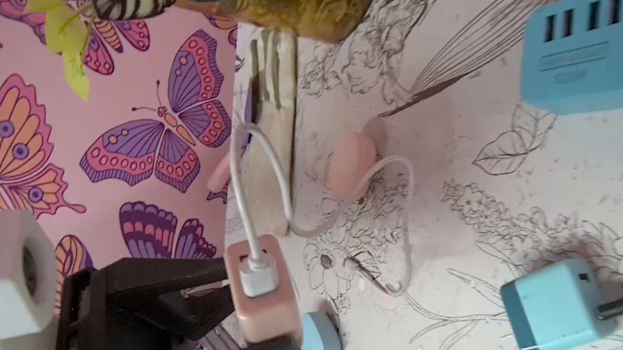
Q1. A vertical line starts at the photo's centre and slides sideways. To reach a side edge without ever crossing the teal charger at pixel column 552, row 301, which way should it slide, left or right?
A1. Left.

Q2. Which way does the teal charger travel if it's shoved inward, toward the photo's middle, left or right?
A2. Left.

